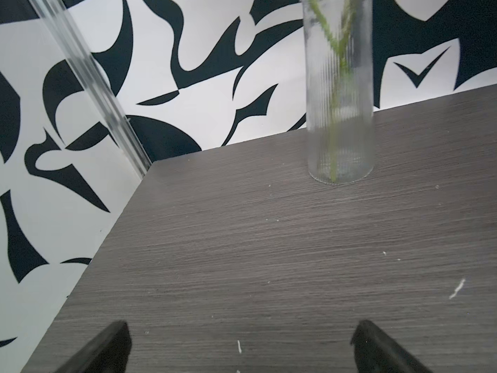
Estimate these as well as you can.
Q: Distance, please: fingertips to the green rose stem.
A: Measured at the fingertips, my distance to the green rose stem is 27.4 centimeters.
